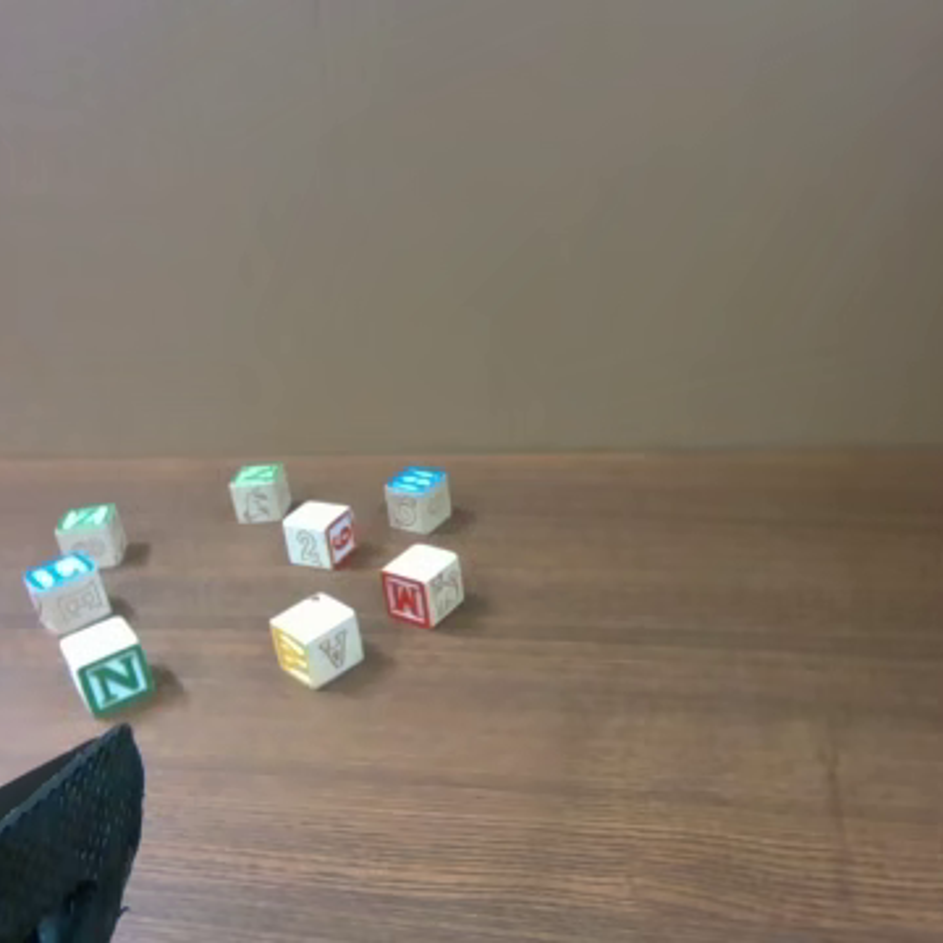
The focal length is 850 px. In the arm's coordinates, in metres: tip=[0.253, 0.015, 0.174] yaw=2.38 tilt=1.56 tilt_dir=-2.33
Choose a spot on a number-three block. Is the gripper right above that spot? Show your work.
Number-three block: at (423, 574)
Where the gripper would land: below the image
Gap right in the image ~ -0.079 m
Gap up in the image ~ 0.302 m
Image right, in the arm's axes = (cos(yaw), sin(yaw)) = (cos(2.38), sin(2.38)) = (-0.724, 0.690)
Image up, in the arm's axes = (-sin(yaw), cos(yaw)) = (-0.690, -0.724)
Move = gap right * image right + gap up * image up = -0.079 * (-0.724, 0.690) + 0.302 * (-0.690, -0.724) = (-0.151, -0.273) m
Target = tip + move = (0.253, 0.015) + (-0.151, -0.273) = (0.102, -0.258) m
Distance to move = sqrt((-0.151)**2 + (-0.273)**2) = 0.312 m
Lined up (within 0.02 m)? 0.312 >= 0.02, so no
